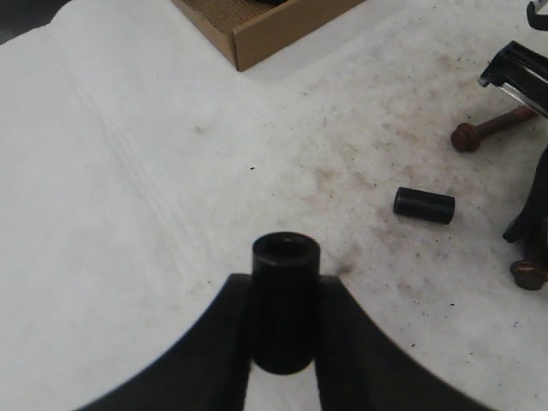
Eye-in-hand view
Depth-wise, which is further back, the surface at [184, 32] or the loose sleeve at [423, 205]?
The surface at [184, 32].

